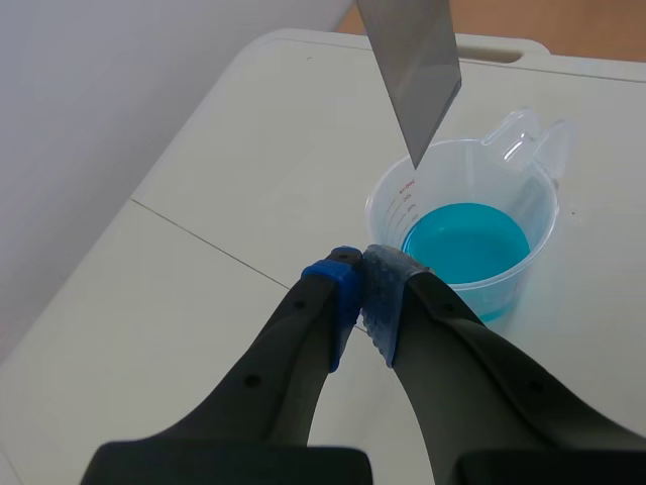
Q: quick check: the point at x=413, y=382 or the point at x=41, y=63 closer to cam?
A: point at x=413, y=382
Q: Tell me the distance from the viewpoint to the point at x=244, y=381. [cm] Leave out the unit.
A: 6.9
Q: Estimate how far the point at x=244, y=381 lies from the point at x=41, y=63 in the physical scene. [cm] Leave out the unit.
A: 54.9
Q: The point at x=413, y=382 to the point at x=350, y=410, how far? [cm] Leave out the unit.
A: 17.6
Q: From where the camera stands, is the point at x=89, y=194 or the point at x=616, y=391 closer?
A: point at x=616, y=391
